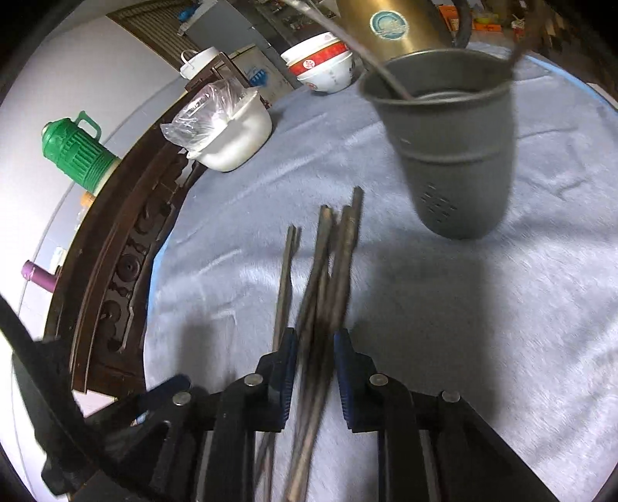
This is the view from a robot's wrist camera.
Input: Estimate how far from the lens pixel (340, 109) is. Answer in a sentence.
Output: Pixel (340, 109) lies at roughly 29.6 cm from the camera.
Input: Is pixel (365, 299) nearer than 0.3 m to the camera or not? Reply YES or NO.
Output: YES
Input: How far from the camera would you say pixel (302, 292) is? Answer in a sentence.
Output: The camera is separated from pixel (302, 292) by 18.4 cm.
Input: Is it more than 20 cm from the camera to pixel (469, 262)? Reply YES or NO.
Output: NO
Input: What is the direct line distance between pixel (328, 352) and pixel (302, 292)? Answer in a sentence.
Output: As the crow flies, pixel (328, 352) to pixel (302, 292) is 5.4 cm.
